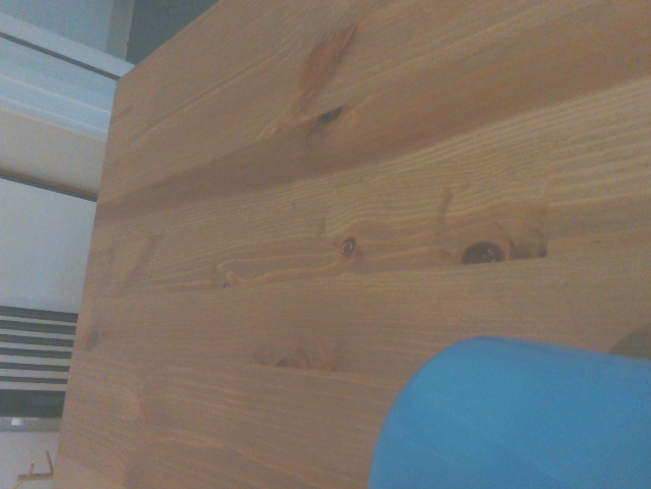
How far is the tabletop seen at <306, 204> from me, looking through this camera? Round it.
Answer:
Close to 33 centimeters.
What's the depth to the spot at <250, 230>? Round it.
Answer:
It's roughly 36 centimeters from the lens.
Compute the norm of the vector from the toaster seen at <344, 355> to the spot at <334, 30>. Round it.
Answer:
No toaster in view, so I can't say.
